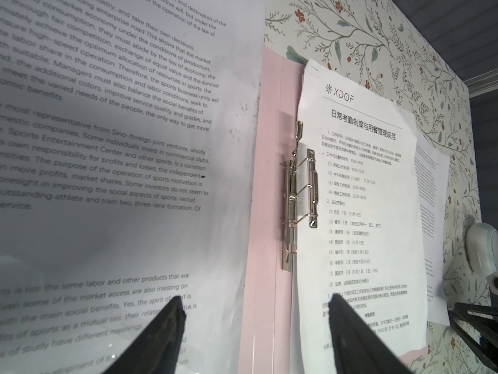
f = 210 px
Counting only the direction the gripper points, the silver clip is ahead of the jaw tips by 0.105m.
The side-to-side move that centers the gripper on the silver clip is 0.035m to the right.
